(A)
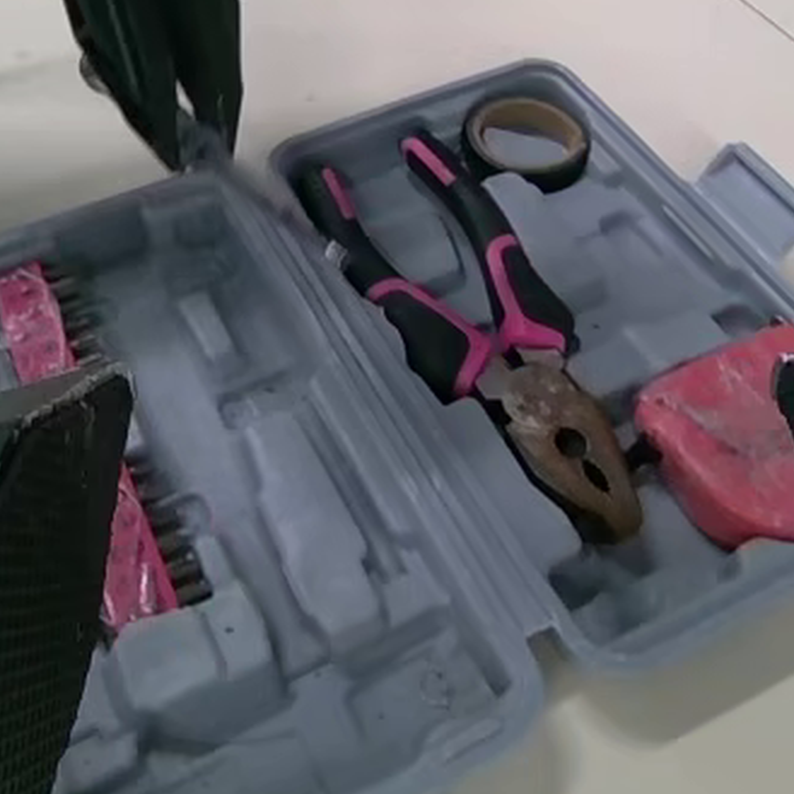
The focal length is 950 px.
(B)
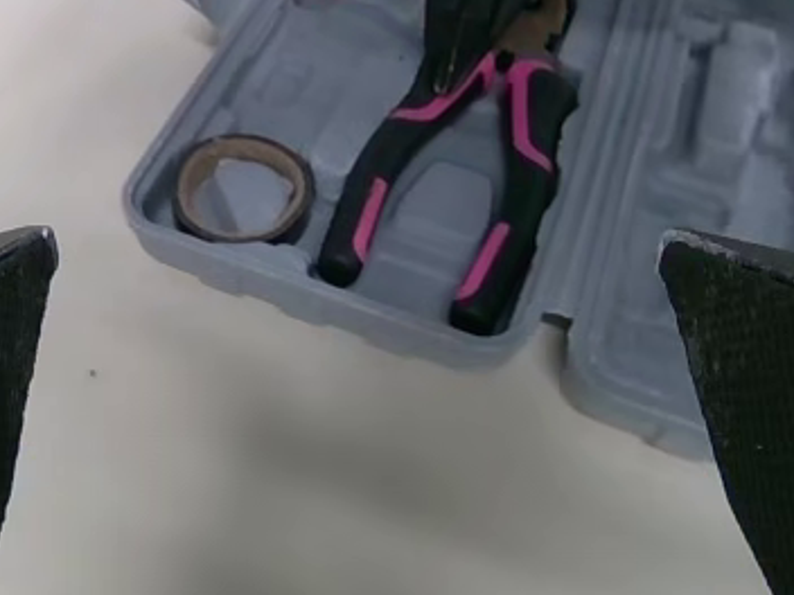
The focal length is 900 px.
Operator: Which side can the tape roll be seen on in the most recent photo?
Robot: Left
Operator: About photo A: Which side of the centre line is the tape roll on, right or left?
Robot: Right
